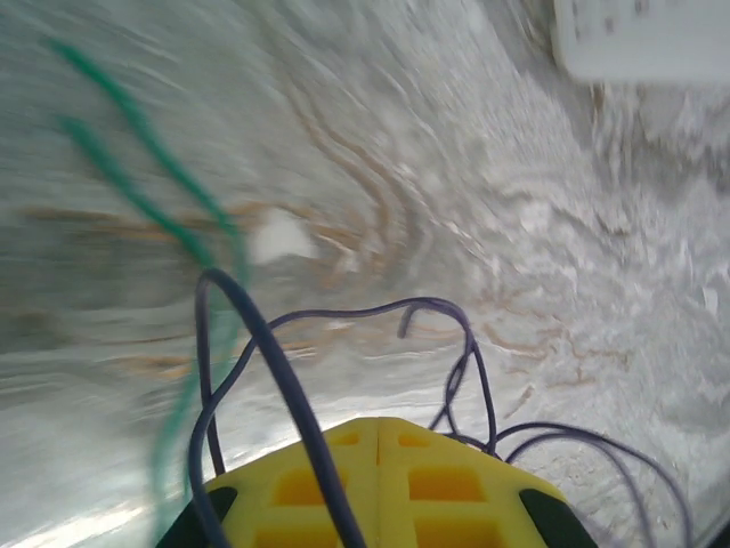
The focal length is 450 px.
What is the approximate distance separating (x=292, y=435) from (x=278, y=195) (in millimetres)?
81

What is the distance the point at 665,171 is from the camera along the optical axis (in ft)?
0.954

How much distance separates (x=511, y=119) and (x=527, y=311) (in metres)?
0.091

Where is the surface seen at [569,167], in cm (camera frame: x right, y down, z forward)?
(10.3, -5.6, 23.1)

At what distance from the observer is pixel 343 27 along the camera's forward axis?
0.501 ft

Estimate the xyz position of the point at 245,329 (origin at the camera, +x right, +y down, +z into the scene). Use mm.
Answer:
(-39, 17, 141)

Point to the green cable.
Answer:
[137, 119]

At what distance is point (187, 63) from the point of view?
12.6 cm

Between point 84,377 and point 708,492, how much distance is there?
0.472 meters

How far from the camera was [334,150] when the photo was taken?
154mm

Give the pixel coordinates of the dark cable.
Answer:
(262,343)

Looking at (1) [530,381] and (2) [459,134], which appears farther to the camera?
(1) [530,381]

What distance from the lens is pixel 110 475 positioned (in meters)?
0.123

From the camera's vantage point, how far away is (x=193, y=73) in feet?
0.417

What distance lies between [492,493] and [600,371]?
235 millimetres

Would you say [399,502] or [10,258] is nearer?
[399,502]

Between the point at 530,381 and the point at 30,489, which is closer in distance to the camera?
the point at 30,489

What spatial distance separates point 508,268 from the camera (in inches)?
8.25

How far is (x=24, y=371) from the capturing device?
0.362 feet
